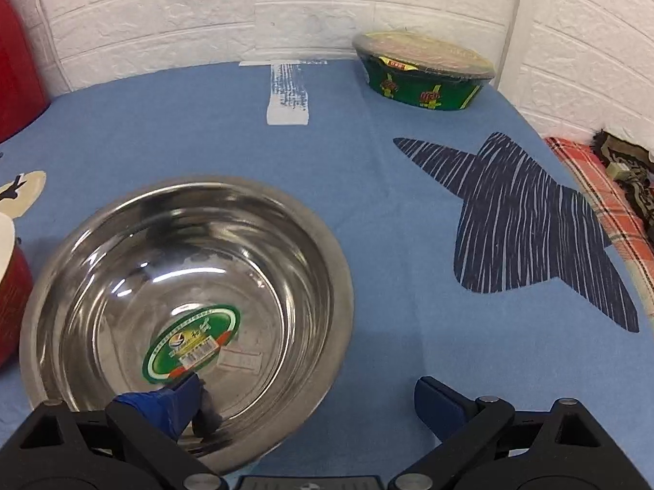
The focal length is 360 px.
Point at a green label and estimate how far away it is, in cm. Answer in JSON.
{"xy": [194, 340], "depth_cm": 15.8}
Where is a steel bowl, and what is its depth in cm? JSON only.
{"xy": [176, 248], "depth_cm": 17.3}
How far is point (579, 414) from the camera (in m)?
0.071
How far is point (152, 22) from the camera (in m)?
0.357
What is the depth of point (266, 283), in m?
0.164
